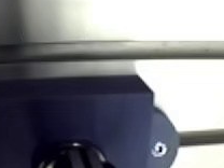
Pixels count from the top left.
Looking through the camera, the housing at pixel column 63, row 112 is about 7 inches away.
Relative to the camera, the surface at column 70, row 66 sits at a depth of 8 inches.
The range from the camera to the slotted table at pixel column 93, row 0 is 7 inches.
The camera's distance to the surface at column 171, row 70 comes out to 8 inches.
The depth at the surface at column 73, row 129 is 7 inches.
Weighing the surface at column 192, row 86 against the surface at column 20, row 152 for camera distance, the nearer is the surface at column 20, row 152.
Relative to the camera, the surface at column 158, row 155 sits at a depth of 8 inches.
